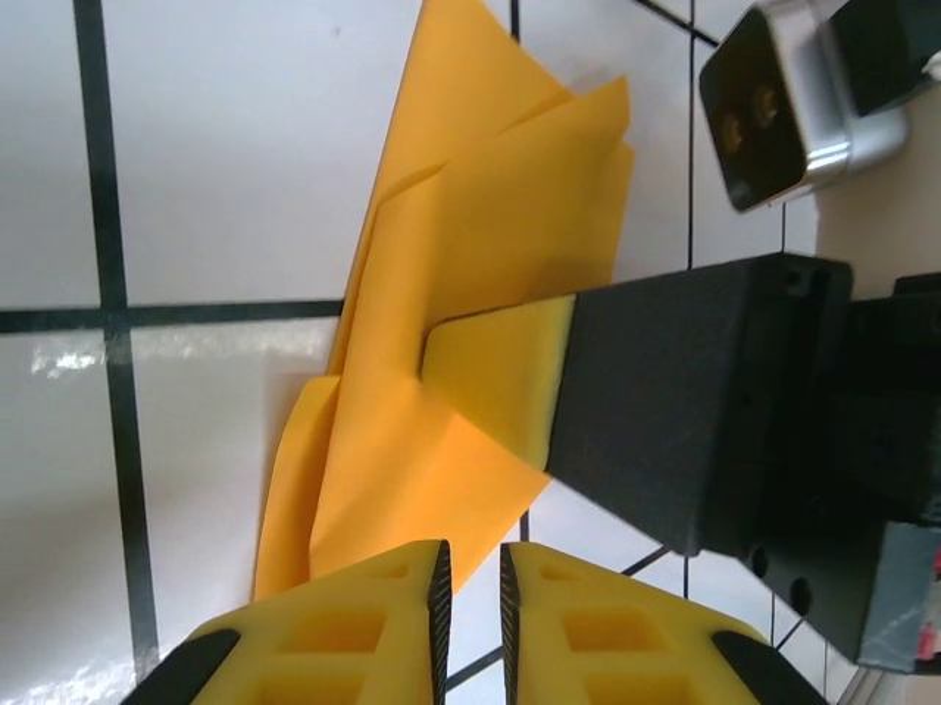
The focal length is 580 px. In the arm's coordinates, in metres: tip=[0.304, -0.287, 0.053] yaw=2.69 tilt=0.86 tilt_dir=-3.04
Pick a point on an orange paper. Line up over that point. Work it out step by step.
Orange paper: at (502, 191)
Spot straight below the gripper: (332, 506)
Error right in the picture: about 0.049 m
Error up in the picture: about 0.075 m
Picture right, in the arm's axes = (cos(yaw), sin(yaw)) = (cos(2.69), sin(2.69)) = (-0.900, 0.436)
Picture up, in the arm's axes = (-sin(yaw), cos(yaw)) = (-0.436, -0.900)
Move = error right * picture right + error up * picture up = 0.049 * (-0.900, 0.436) + 0.075 * (-0.436, -0.900) = (-0.077, -0.046) m
New position = tip + move = (0.304, -0.287) + (-0.077, -0.046) = (0.227, -0.333) m
Length of the move = sqrt((-0.077)^2 + (-0.046)^2) = 0.090 m
Lined up already (within 0.02 m)? 0.090 >= 0.02, so no
